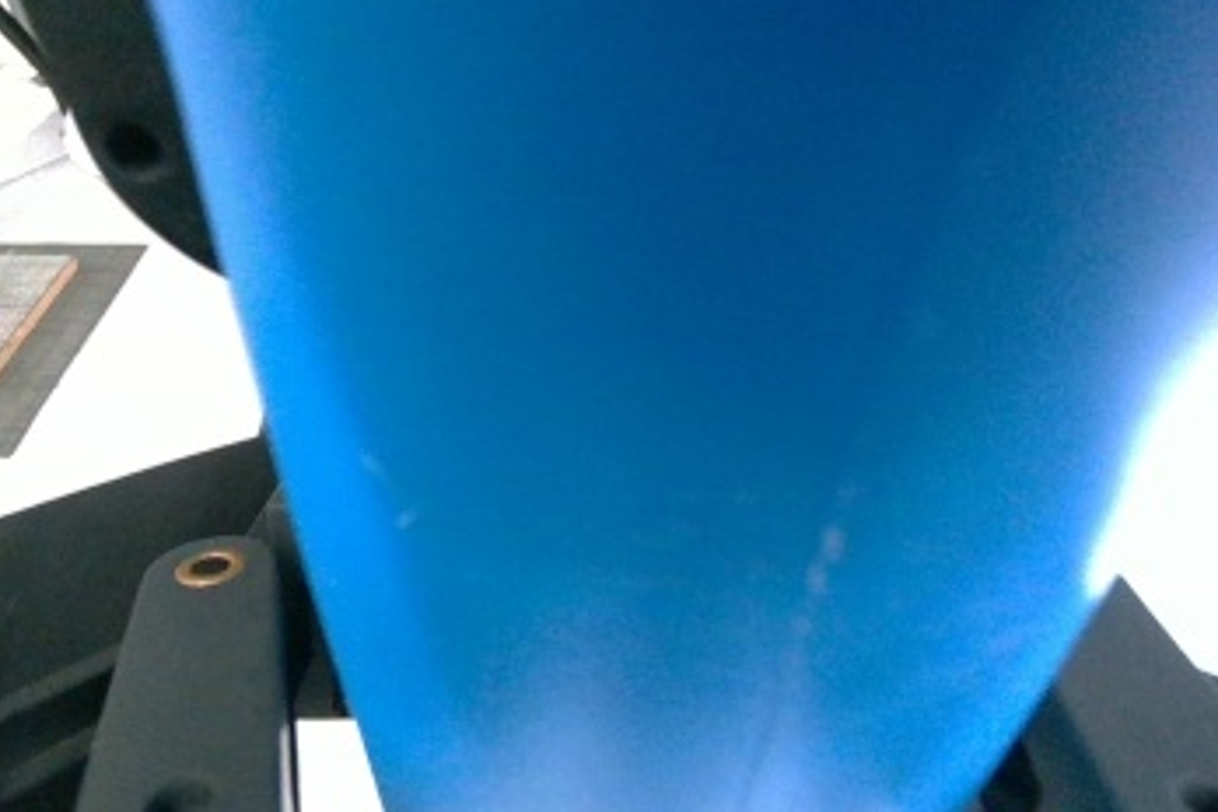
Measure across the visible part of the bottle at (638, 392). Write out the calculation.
True span ~ 5.3 cm
Edges: (264, 392), (1156, 392)
Span in the image = 1156 - 264 = 892 px
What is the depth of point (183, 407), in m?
1.223
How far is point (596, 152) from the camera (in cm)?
3.6
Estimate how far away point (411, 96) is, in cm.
3.5
